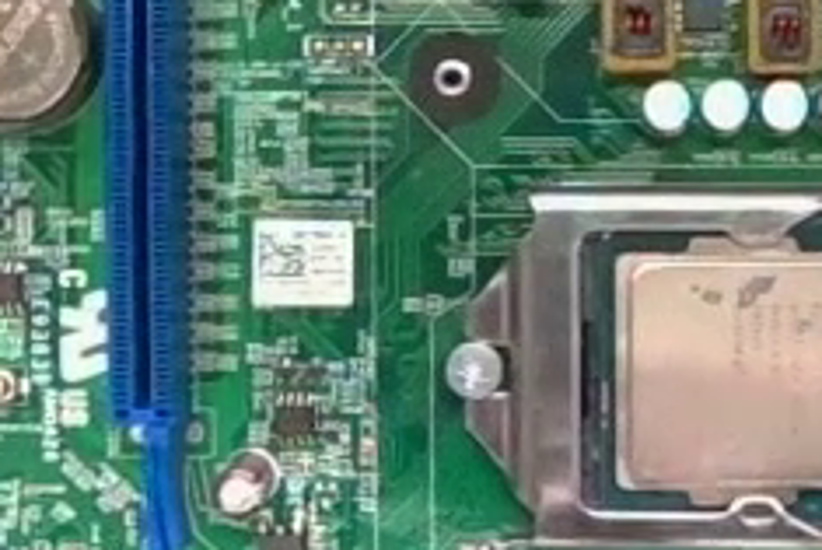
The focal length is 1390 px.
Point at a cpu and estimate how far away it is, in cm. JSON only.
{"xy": [739, 380], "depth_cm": 17.5}
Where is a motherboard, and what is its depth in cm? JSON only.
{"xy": [330, 460], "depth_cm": 18.1}
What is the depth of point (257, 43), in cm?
18.0
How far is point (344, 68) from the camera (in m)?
0.180
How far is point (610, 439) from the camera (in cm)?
17.7
